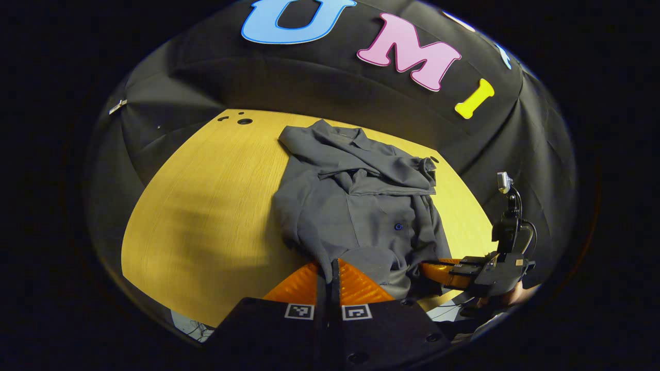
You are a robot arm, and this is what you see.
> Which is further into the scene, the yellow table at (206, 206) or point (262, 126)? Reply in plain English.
Point (262, 126).
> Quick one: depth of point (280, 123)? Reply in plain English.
Looks like 51.4 centimetres.
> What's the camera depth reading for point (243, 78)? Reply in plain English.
Depth: 39.5 centimetres.
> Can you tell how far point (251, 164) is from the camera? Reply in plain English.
Around 33.1 centimetres.
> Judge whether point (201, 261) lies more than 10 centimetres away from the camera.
yes
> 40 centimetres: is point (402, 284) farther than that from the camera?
no
